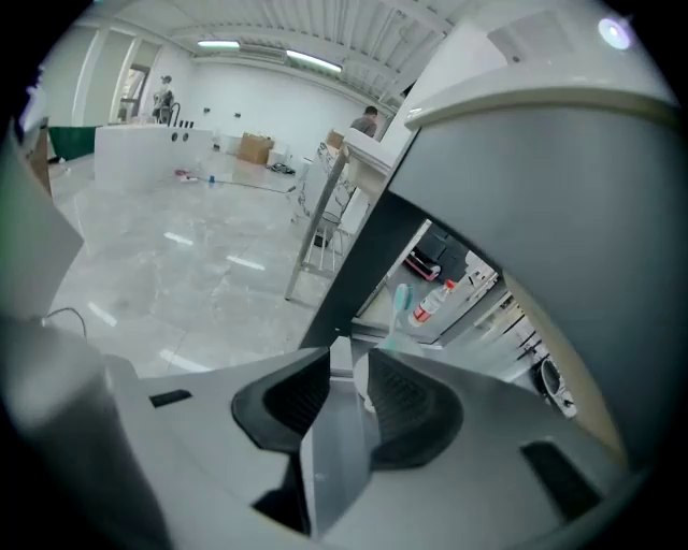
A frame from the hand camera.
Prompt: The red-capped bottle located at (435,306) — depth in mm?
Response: Roughly 542 mm

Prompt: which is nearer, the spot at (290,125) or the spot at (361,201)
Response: The spot at (361,201)

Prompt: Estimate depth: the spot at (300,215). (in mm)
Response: Roughly 1537 mm

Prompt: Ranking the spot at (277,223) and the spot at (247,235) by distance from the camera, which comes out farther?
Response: The spot at (277,223)

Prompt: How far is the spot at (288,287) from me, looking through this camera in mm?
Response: Roughly 781 mm

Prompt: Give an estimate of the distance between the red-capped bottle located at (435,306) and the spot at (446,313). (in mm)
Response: Roughly 434 mm

